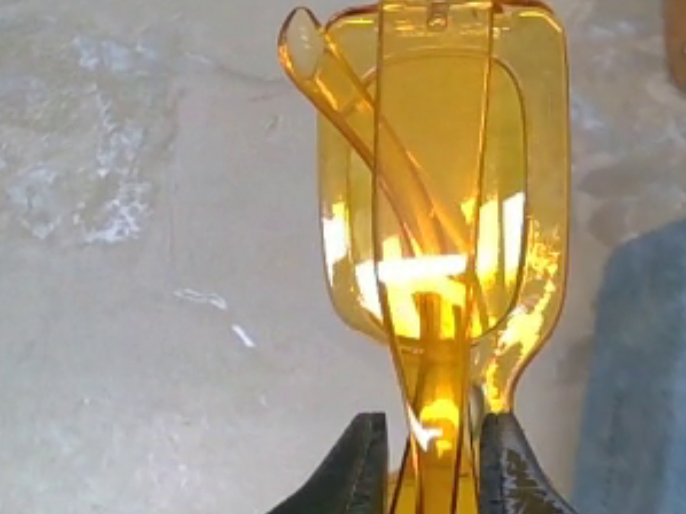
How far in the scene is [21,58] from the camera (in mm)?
334

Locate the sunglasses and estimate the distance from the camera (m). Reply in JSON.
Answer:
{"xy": [434, 230], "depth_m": 0.152}

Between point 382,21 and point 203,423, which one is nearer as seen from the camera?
point 382,21

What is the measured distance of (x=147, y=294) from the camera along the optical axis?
315mm

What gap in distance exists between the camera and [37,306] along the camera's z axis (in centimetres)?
31.7

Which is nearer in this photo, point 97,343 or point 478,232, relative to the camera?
point 478,232

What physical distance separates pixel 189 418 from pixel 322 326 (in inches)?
2.08

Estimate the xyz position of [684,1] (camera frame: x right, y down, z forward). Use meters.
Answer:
(0.115, -0.087, 0.290)

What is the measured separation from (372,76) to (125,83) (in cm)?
19.3

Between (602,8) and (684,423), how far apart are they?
0.569ft

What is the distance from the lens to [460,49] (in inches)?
6.21

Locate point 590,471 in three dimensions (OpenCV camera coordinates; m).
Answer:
(0.077, 0.067, 0.269)

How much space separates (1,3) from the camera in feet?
1.110

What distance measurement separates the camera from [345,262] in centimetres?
15.3

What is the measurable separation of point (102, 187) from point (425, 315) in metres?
0.201

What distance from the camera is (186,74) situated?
0.328 metres

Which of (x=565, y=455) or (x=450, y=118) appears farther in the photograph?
(x=565, y=455)

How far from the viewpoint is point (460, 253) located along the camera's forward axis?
0.151 m
